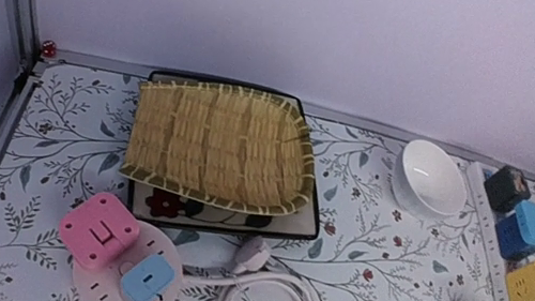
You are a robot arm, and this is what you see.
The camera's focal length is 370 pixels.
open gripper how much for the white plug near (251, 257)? 4.3cm
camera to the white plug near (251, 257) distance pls 34.0cm
